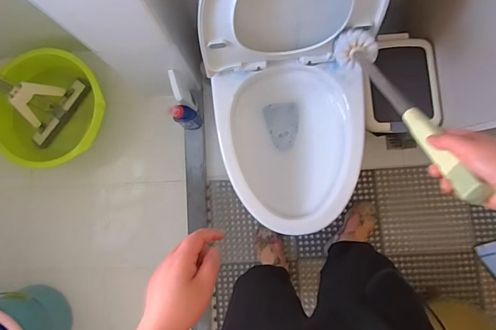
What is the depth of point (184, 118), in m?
1.155
